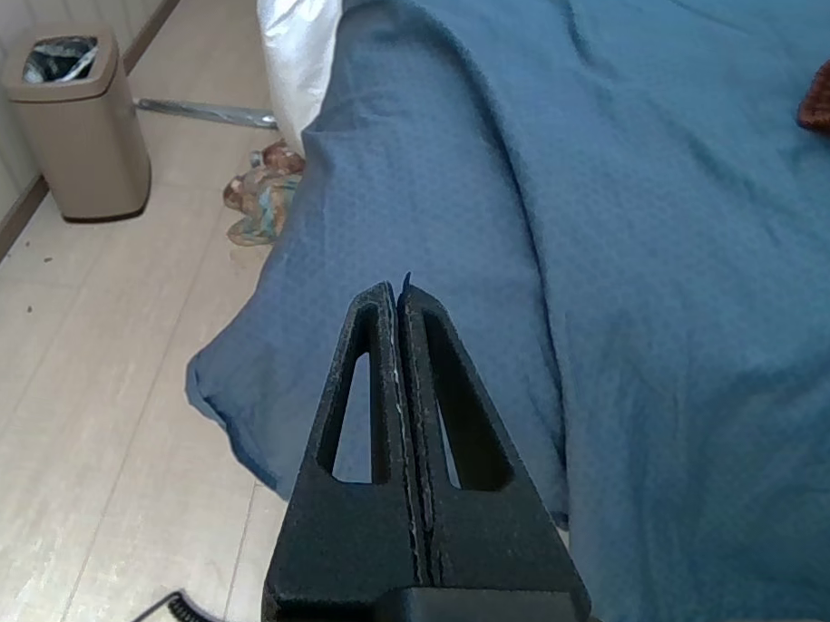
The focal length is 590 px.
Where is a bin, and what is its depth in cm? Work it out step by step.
Pixel: (74, 121)
Edges: (28, 140), (134, 105)
Size in the image = sqrt((134 - 28)^2 + (140 - 105)^2) = 112 px
True size ≈ 20.2 cm
Distance from the camera = focal length * true size / size in the image = 590 * 20.2 / 112 = 106.4 cm
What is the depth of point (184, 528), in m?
0.901
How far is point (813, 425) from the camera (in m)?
0.316
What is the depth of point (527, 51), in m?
0.426
